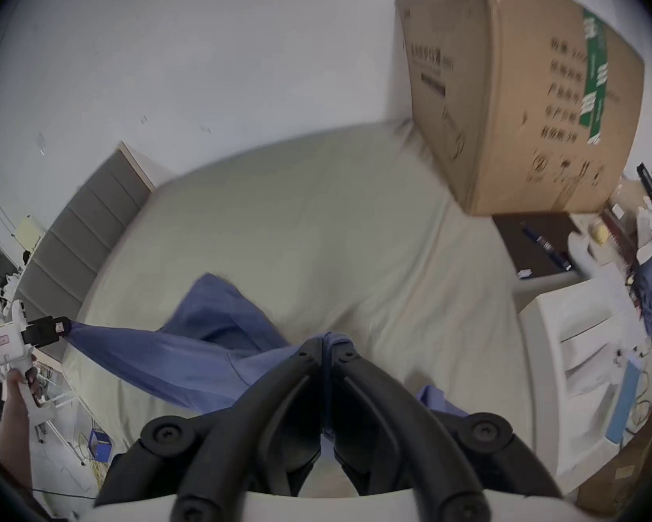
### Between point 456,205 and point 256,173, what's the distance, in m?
0.655 m

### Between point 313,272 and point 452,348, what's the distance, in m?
0.282 m

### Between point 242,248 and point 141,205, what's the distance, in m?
1.055 m

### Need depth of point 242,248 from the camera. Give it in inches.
20.6 in

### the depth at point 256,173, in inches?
29.3 in

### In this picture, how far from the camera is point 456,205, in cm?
44.8 cm

